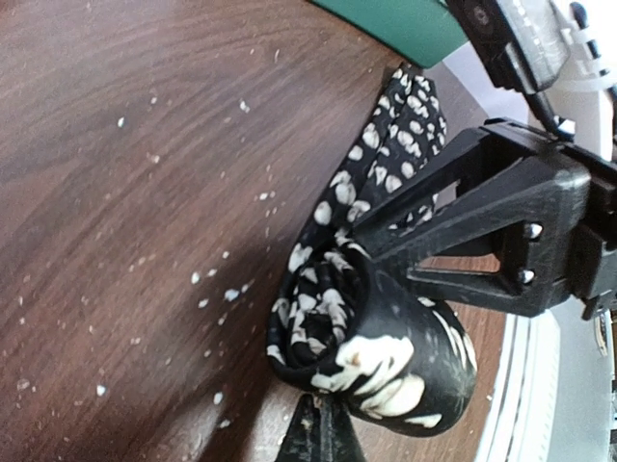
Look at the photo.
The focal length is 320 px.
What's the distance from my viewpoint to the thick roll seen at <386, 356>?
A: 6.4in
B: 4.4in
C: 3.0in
C
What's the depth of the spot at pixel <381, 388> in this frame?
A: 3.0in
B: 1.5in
A
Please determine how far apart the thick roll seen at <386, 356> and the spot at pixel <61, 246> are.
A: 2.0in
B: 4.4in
B
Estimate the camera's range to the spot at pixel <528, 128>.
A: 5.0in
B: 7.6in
A
